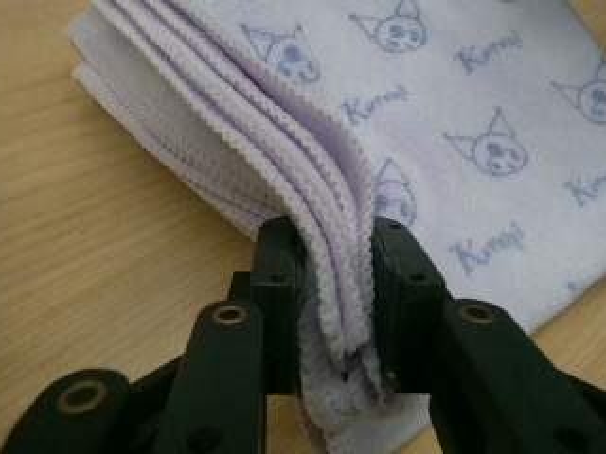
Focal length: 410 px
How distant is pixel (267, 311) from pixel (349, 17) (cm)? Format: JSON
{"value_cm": 11.5}
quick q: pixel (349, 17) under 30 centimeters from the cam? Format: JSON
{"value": true}
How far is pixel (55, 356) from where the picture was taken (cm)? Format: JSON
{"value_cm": 11.2}
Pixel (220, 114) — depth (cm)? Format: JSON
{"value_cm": 9.5}
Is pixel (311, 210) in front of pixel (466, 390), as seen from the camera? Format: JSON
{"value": false}
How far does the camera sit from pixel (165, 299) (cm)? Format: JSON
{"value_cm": 12.7}
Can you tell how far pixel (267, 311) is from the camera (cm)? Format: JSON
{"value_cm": 7.5}
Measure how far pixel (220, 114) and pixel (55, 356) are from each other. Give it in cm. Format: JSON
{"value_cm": 8.3}
